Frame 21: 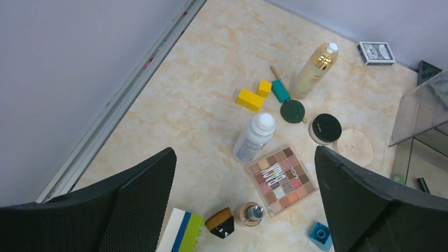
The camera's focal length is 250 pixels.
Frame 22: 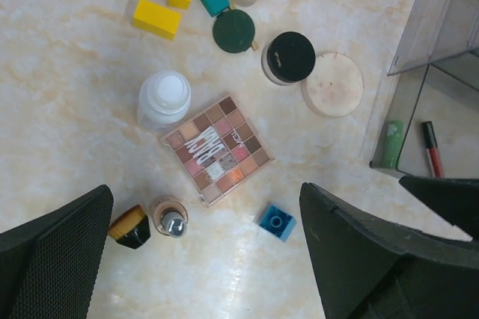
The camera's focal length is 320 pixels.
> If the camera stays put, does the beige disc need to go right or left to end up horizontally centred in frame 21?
left
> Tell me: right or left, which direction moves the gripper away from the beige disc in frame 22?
left
